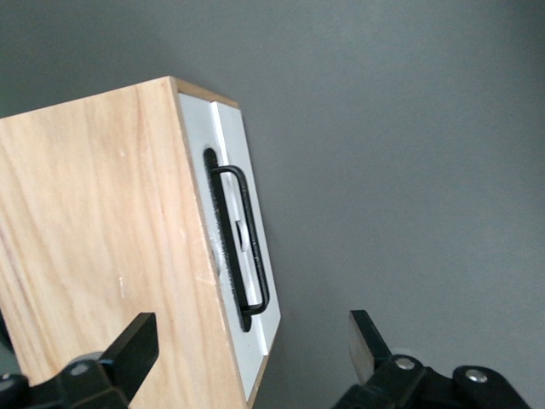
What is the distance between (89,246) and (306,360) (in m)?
0.384

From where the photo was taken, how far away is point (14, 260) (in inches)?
13.65

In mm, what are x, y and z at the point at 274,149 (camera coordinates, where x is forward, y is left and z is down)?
(487, 1, -86)

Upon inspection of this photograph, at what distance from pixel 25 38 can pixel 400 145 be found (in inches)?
23.88

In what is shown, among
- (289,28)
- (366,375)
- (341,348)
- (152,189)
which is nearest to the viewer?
(366,375)

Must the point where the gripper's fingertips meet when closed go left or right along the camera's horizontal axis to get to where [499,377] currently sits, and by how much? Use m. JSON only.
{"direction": "right", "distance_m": 0.077}

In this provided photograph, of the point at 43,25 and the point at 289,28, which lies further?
the point at 43,25

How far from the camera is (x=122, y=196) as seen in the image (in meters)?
0.311

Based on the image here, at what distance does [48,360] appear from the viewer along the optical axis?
36.6cm

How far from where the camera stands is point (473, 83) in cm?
42.6

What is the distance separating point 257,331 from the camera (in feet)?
1.346

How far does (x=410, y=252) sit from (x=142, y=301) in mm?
365

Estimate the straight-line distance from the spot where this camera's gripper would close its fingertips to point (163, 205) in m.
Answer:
0.180

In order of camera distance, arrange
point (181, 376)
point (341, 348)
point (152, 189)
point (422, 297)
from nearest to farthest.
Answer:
point (152, 189) → point (181, 376) → point (422, 297) → point (341, 348)

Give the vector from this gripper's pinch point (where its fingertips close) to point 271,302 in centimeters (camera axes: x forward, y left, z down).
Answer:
(32.2, -0.5, 7.6)

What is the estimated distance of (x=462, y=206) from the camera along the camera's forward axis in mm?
456

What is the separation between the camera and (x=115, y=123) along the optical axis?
29.8 cm

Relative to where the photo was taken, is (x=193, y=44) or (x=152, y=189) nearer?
(x=152, y=189)

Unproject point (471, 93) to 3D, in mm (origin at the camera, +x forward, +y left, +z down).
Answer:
(428, -257, -150)

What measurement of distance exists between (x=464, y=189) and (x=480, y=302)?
0.169 m

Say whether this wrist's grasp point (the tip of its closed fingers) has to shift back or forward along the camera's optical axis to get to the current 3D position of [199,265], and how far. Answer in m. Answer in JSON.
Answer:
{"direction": "forward", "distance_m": 0.145}

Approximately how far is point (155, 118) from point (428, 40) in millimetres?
362

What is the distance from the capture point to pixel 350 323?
14.4cm

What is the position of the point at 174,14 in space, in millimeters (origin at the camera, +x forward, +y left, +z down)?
(477, 147, -283)

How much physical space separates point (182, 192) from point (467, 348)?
0.475 meters

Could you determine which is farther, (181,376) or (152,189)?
(181,376)

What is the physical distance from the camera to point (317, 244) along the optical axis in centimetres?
50.2
